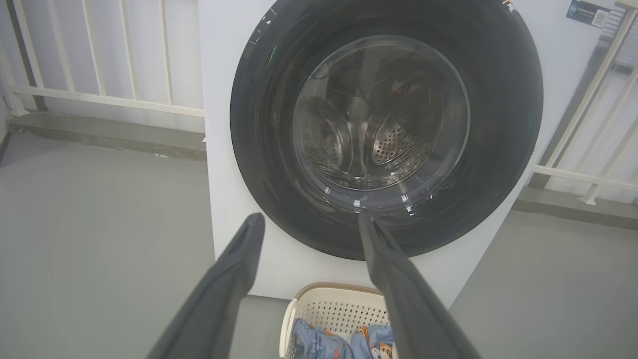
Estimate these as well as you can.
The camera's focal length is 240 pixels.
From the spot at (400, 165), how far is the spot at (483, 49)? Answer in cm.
Roughly 22.4 cm.

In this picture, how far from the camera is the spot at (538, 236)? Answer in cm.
Roughly 110.9 cm.

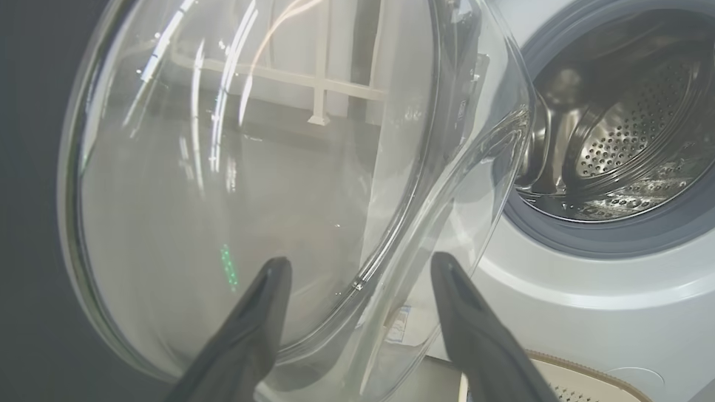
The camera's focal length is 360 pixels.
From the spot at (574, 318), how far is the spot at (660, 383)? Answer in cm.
Roughly 20.7 cm.

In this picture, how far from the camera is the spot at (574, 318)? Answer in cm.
Roughly 52.3 cm.

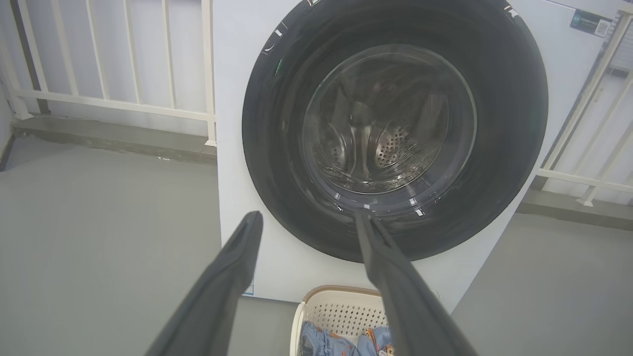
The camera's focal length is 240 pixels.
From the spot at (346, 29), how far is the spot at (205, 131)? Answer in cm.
Roughly 130.9 cm.

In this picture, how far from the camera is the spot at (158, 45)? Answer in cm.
Roughly 116.3 cm.

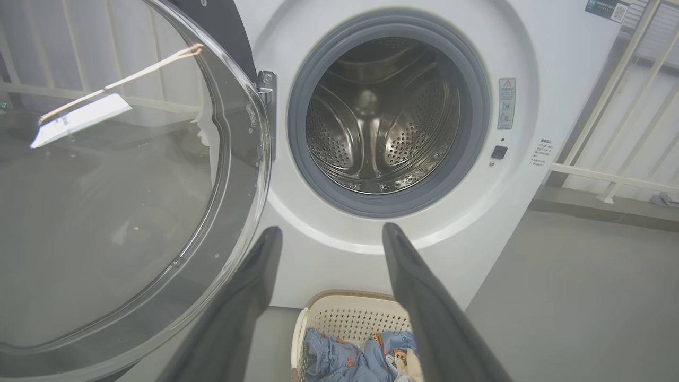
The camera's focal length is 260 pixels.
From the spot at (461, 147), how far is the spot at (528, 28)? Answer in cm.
Roughly 18.6 cm.

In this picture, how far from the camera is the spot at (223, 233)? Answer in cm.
Roughly 31.7 cm.

